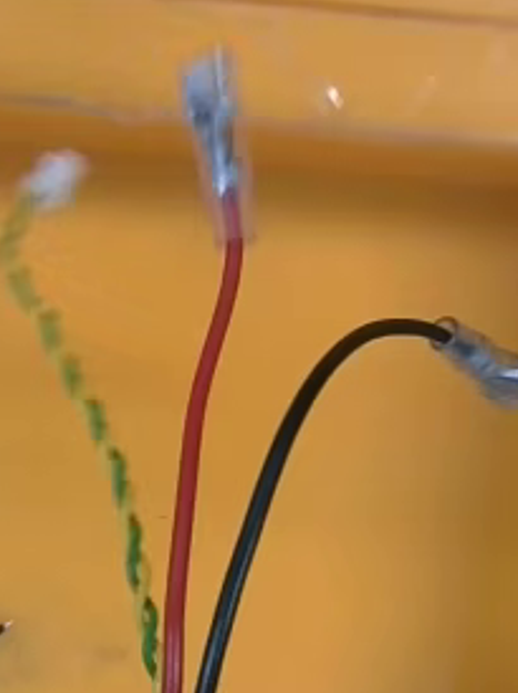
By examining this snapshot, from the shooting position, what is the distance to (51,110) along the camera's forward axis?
141mm

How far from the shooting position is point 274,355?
0.213 meters

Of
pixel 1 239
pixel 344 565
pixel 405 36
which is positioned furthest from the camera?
pixel 344 565

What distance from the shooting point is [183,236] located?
8.13 inches

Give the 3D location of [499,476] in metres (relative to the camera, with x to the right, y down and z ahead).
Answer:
(0.052, 0.029, 0.223)

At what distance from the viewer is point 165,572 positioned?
0.714 ft

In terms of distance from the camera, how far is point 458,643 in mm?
228

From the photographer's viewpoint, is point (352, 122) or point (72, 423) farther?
point (72, 423)

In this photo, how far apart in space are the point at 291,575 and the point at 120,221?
8.6 centimetres

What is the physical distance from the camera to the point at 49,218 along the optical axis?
0.203m

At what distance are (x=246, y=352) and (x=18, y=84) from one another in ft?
0.292

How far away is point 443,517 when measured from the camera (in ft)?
0.731

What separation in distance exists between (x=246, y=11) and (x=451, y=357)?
98 mm

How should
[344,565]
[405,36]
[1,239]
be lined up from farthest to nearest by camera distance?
[344,565] → [1,239] → [405,36]

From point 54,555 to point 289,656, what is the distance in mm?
59

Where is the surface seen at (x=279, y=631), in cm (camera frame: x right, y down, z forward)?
(0.5, 6.5, 22.3)

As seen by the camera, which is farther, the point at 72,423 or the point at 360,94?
the point at 72,423

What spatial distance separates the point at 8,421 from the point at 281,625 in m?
0.077

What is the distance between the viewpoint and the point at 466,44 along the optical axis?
0.142m

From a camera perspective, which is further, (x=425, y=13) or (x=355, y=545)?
(x=355, y=545)

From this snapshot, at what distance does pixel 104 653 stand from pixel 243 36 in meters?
0.141

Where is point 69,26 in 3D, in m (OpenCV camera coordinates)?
(-0.026, -0.043, 0.136)

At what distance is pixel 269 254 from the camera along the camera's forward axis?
20.9 centimetres
